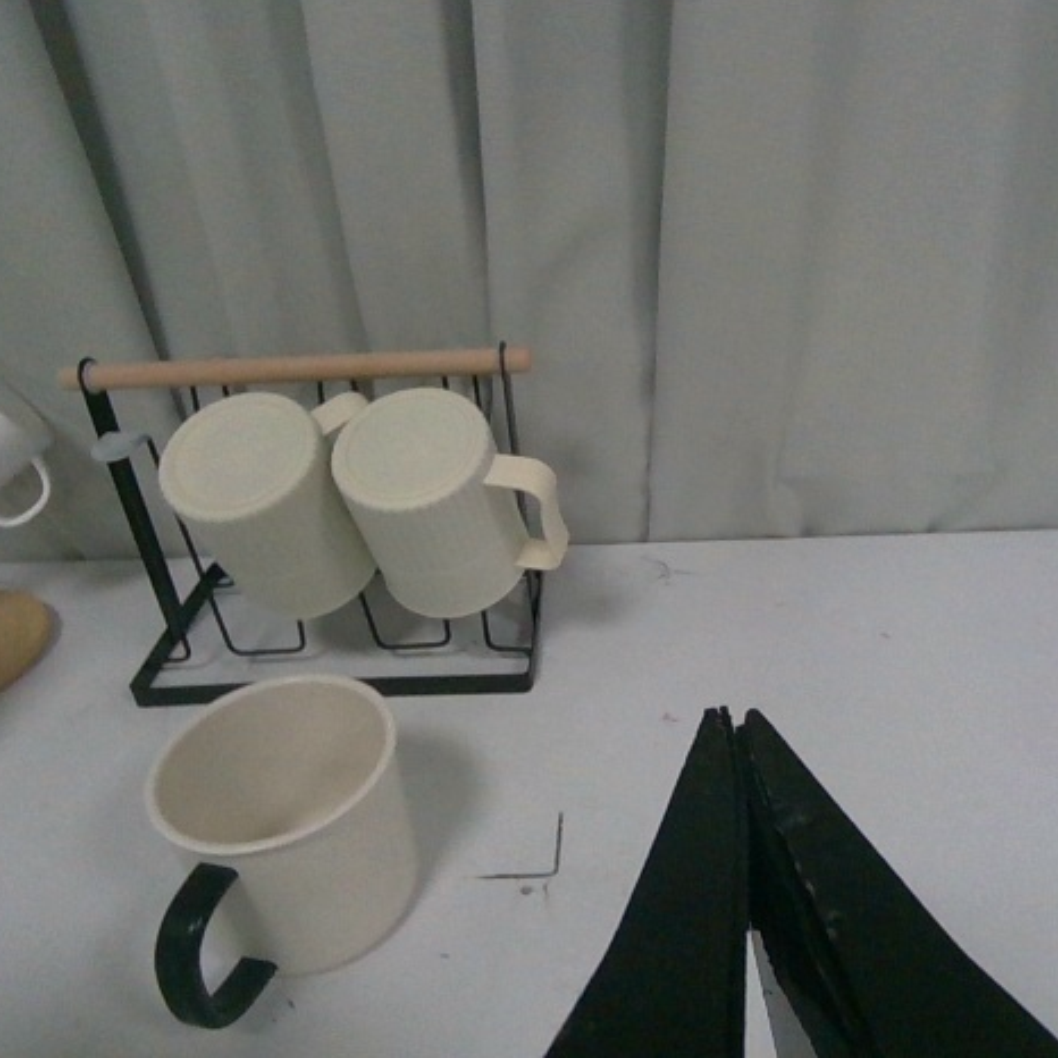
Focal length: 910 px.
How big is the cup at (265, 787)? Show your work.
True size ≈ 11.6 cm
Endpoints: (249, 686), (295, 973)
Size in the image = √((295 - 249)² + (973 - 686)²) = 291 px
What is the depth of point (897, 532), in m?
0.645
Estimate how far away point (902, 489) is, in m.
0.615
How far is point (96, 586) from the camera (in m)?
0.610
